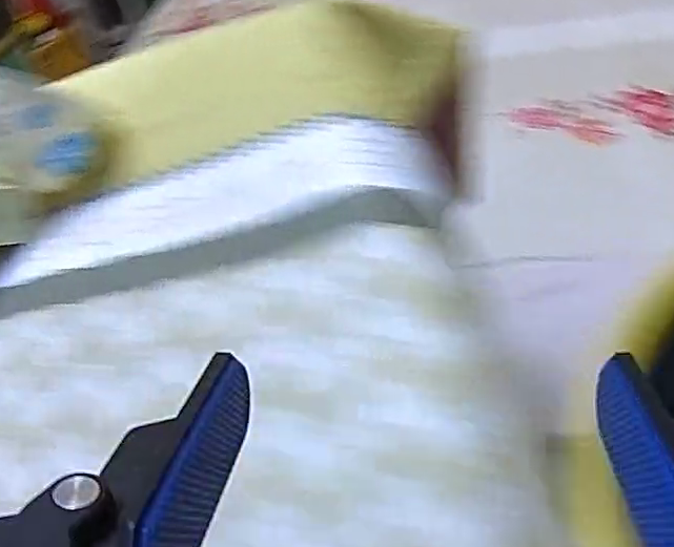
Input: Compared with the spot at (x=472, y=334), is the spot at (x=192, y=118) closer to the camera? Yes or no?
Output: no
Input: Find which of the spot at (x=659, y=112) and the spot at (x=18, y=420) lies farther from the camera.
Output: the spot at (x=659, y=112)
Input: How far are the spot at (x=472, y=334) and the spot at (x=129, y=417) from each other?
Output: 0.13 meters
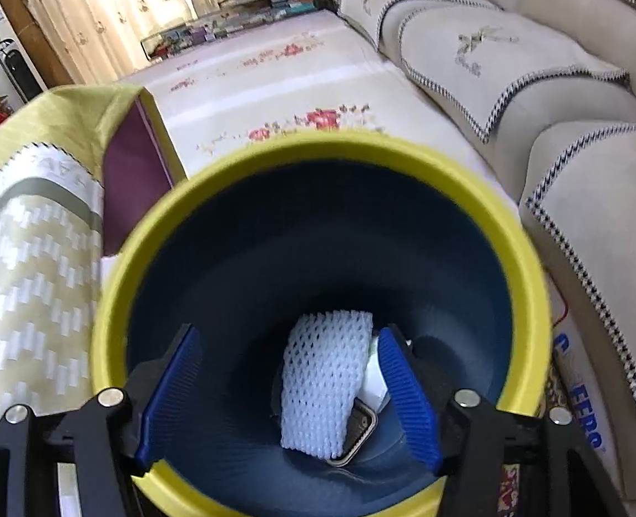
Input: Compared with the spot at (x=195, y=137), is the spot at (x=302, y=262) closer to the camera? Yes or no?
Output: yes
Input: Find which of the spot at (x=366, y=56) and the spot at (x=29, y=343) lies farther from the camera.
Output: the spot at (x=366, y=56)
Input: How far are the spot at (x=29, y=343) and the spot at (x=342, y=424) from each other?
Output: 0.25 meters
